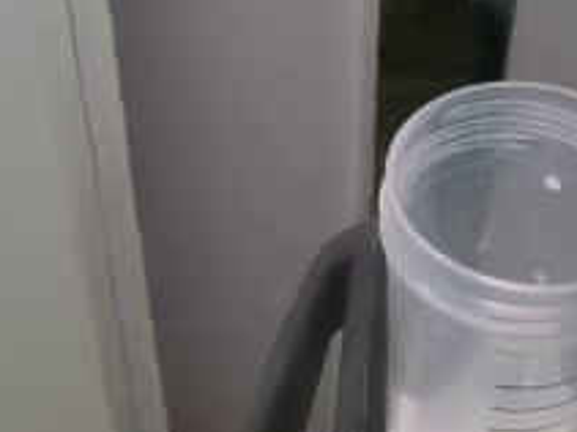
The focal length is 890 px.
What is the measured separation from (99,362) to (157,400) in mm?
108

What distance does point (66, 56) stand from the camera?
769mm

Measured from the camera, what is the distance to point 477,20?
2.837 m

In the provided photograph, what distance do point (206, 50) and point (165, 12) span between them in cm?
6.3

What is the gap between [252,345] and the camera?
1208 millimetres

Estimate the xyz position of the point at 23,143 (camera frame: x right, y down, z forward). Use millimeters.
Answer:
(-230, -62, 839)

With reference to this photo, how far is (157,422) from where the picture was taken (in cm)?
101.6

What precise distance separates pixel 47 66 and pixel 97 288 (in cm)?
21.5

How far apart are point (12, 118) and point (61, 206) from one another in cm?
8.6

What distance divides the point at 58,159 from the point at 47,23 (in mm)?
121

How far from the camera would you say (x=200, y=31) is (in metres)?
1.022

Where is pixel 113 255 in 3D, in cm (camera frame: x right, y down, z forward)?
(-16.0, 3.9, 87.0)

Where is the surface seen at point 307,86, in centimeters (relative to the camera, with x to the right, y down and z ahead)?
(2.5, -13.7, 97.2)

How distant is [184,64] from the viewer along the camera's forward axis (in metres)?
1.061

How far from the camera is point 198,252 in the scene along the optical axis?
1.189 metres

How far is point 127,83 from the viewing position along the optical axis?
1.124 metres

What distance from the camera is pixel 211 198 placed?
3.709 feet
